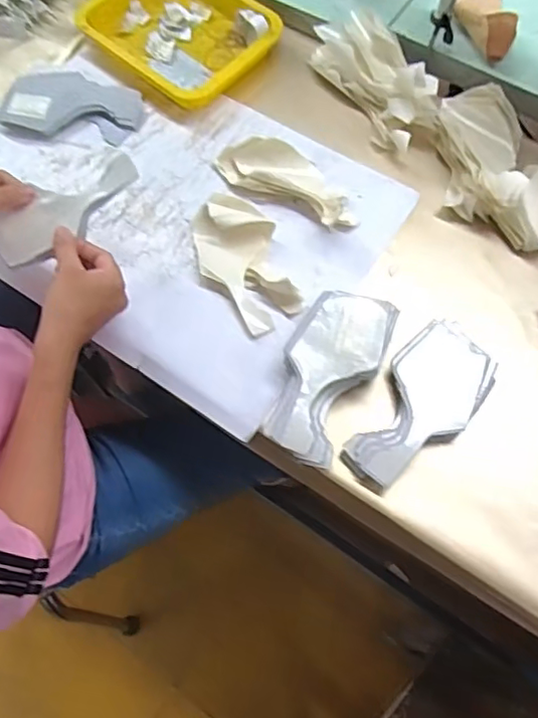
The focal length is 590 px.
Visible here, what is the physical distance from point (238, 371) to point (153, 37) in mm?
528

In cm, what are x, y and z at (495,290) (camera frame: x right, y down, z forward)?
(26.7, -8.1, 70.8)

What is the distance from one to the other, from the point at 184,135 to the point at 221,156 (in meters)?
0.07

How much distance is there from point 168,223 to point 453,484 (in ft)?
1.50

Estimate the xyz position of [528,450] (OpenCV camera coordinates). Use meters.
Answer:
(0.276, 0.097, 0.635)

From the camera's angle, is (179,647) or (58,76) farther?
(179,647)

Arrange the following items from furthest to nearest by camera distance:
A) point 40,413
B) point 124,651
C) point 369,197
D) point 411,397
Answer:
point 124,651
point 369,197
point 411,397
point 40,413

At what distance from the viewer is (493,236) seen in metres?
0.73

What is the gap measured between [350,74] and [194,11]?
276 mm

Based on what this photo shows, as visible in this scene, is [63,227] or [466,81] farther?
[466,81]

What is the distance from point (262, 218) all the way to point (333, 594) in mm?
861

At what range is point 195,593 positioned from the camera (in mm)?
1234

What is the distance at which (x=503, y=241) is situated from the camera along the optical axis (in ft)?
2.38

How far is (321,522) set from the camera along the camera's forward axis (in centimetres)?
128.5

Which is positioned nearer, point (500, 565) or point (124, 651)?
point (500, 565)

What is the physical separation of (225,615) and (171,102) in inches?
38.68

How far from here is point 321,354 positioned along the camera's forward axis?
629 millimetres

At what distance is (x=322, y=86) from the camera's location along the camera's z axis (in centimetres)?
83.6

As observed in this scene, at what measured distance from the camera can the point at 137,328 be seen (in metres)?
0.70

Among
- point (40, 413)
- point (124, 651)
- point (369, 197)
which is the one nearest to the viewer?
point (40, 413)

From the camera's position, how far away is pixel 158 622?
1.22 m

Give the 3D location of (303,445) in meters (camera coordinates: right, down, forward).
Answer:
(0.034, 0.087, 0.593)

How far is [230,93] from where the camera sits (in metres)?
0.84
